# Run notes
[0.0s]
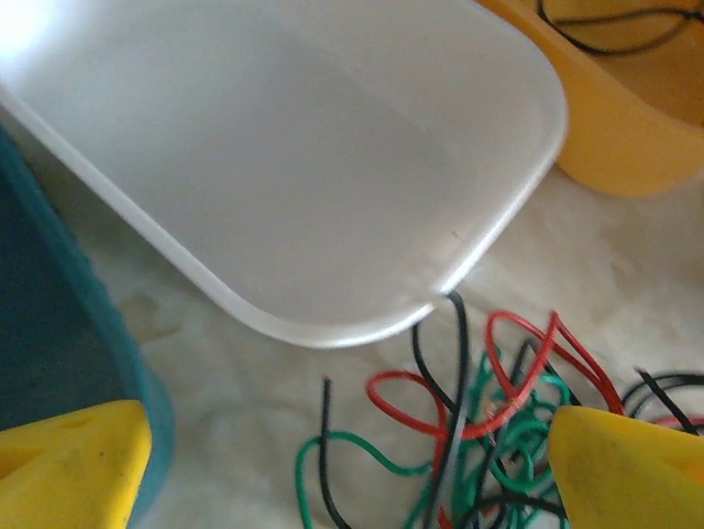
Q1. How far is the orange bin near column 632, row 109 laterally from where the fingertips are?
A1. right 0.115 m

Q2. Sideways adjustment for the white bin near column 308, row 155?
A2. left 0.021 m

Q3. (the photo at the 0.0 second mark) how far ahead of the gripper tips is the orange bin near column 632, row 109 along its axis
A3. 0.115 m

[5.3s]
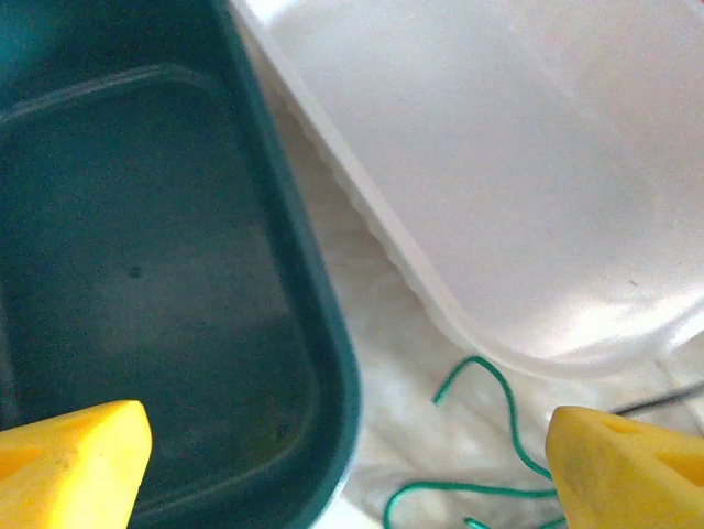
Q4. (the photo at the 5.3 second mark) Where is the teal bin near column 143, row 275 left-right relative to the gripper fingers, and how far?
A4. left 0.097 m

